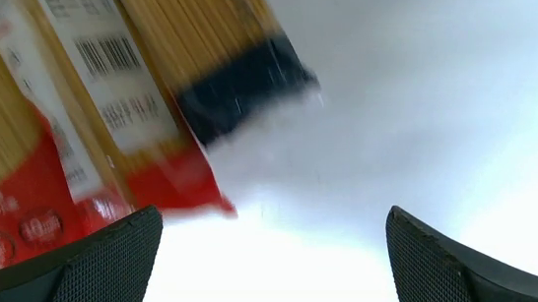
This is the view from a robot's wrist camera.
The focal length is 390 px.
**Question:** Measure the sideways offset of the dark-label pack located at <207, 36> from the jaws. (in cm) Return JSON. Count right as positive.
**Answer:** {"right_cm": -3.3}

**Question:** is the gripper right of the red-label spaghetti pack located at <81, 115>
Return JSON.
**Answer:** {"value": true}

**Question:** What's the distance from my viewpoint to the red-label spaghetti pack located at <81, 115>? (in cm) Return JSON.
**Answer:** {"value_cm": 18.4}

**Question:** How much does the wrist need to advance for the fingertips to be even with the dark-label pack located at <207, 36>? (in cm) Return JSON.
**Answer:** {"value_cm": 8.7}

